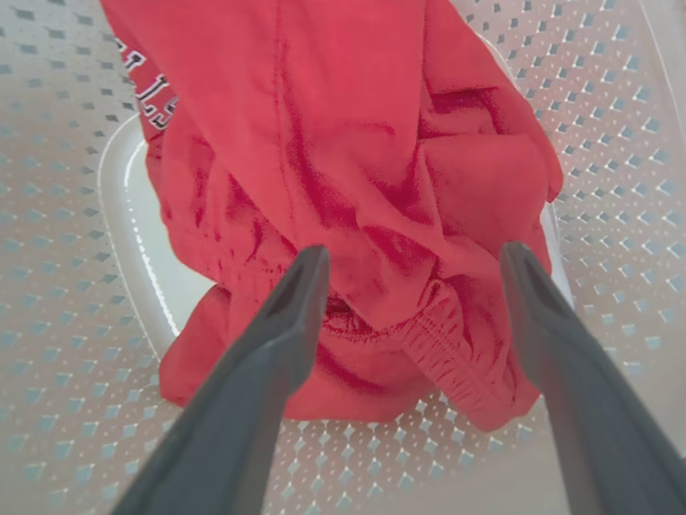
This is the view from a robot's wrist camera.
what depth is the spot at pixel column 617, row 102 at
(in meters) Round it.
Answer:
Roughly 0.19 m.
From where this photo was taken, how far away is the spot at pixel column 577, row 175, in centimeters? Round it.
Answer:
Roughly 23 cm.
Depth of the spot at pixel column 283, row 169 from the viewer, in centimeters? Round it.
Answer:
Roughly 15 cm.
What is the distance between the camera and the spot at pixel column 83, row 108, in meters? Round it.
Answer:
Roughly 0.22 m.
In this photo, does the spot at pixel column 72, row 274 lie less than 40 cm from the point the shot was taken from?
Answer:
Yep.
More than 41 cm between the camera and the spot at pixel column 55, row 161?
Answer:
Nope.
